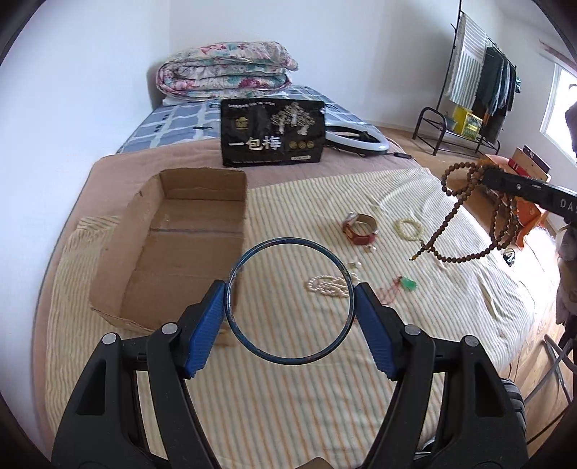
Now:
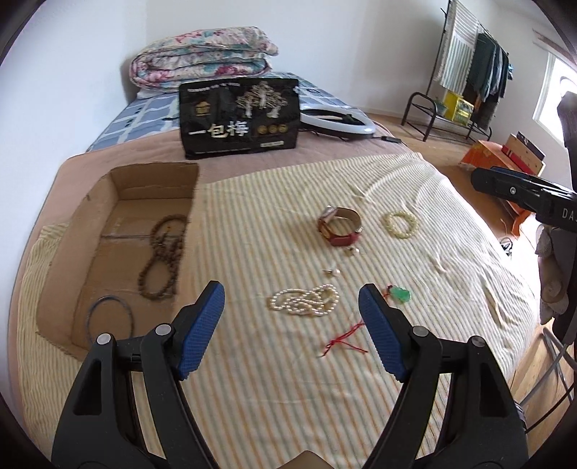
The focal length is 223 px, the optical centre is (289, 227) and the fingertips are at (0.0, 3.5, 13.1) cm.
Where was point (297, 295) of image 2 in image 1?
[328, 280]
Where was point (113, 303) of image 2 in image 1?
[163, 286]
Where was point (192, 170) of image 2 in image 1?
[238, 176]
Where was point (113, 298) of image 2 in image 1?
[163, 282]
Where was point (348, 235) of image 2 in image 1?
[367, 235]
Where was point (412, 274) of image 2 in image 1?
[418, 269]
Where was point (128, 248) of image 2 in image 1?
[177, 240]
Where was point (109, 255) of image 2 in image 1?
[159, 245]
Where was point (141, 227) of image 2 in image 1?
[189, 222]
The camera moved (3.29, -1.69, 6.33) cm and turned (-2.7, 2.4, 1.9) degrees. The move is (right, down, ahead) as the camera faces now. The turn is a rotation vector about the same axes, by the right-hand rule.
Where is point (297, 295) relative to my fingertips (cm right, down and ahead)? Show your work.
Match in image 1: (328, 280)
Lens distortion: small
With the camera's turn undone = (328, 280) rotated by (2.7, -2.4, -1.9) degrees = (320, 268)
Disparity in y = 268 - 295 = -27 px
Pixels from centre = 268 - 227 = 41 px
Depth = (focal length * move down - pixels from centre * move ahead) / disparity = (223 * (-1.69) - 41 * 6.33) / (-27) = (-376.87 - 259.53) / (-27) = -636.4 / (-27) = 23.6 cm
Right of the camera ~ 0.9 cm
Down from the camera ~ 7.4 cm
Offset = (right, down, depth) - fingertips = (0.9, 7.4, 23.6) - (0.0, 3.5, 13.1) = (0.9, 3.9, 10.5) cm
Would the fingertips close on that exact spot? no
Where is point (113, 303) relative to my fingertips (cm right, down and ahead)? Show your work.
Match in image 1: (163, 286)
Lens distortion: too large to triangulate
Depth by eye ~ 18.0 cm
Right of the camera ~ -19.7 cm
Down from the camera ~ 8.5 cm
Offset = (right, down, depth) - fingertips = (-19.7, 8.5, 18.0) - (0.0, 3.5, 13.1) = (-19.7, 5.0, 4.9) cm
Would the fingertips close on that exact spot? no
